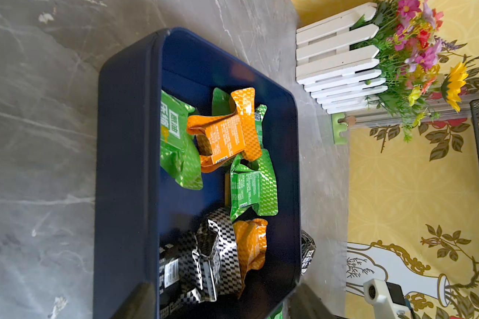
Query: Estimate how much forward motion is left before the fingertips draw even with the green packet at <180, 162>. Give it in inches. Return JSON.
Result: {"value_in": 4}
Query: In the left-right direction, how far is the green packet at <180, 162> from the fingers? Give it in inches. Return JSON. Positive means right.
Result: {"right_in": -1}
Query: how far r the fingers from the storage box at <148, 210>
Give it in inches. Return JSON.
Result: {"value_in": 2}
